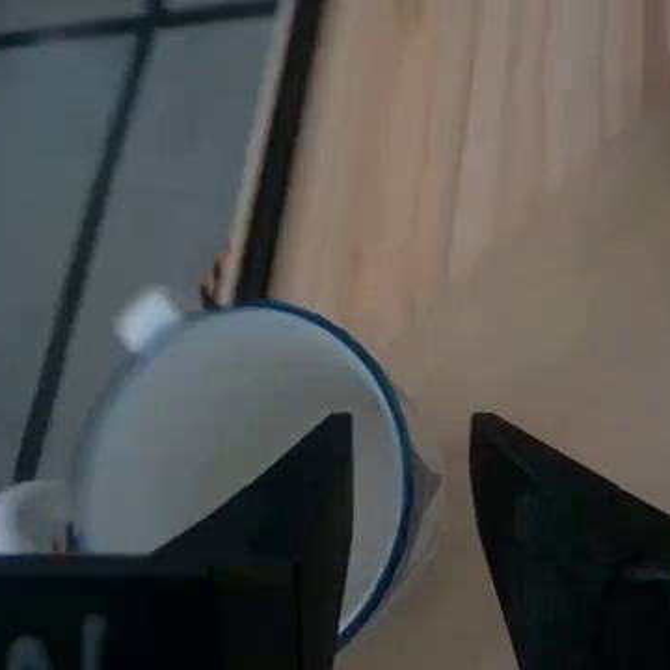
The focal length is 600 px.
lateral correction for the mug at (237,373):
left
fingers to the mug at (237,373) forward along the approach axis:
0.048m
